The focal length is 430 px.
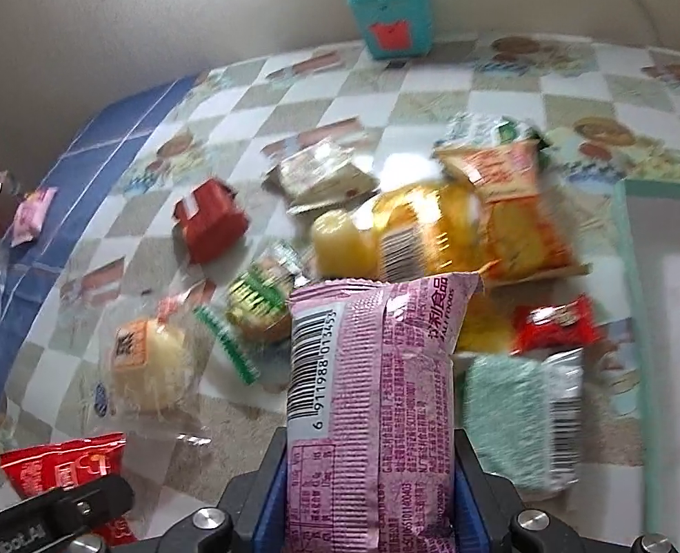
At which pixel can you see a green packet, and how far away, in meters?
(524, 414), 0.158 meters

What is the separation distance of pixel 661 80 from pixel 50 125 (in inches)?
41.99

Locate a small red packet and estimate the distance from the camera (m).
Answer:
(555, 324), 0.189 m

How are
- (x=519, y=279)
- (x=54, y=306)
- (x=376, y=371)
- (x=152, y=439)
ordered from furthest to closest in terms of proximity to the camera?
(x=54, y=306)
(x=152, y=439)
(x=519, y=279)
(x=376, y=371)

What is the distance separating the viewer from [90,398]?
269 mm

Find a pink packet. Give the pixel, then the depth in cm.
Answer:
(372,428), 9.0 cm

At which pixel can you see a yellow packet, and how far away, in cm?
(414,235), 21.2 cm

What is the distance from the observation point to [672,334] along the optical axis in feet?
0.575

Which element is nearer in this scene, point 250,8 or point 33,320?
point 33,320

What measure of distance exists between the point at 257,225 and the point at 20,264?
0.369m

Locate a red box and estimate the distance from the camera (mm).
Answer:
(210, 217), 295 mm

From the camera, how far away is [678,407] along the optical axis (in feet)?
0.504

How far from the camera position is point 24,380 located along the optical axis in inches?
12.08

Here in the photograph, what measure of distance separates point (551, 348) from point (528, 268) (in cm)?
4.3

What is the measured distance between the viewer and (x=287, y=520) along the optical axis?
0.086 metres

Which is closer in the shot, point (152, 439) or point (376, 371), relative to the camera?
point (376, 371)

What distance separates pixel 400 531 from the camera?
0.076 m

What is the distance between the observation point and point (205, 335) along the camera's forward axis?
0.268 metres

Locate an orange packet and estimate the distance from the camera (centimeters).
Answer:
[517, 207], 20.8 centimeters

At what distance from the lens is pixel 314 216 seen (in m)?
0.305

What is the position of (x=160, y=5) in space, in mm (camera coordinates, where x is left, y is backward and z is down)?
(266, -492, -405)

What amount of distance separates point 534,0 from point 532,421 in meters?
0.458

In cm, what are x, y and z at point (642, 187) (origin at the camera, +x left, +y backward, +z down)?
(-18.2, -20.7, -6.1)
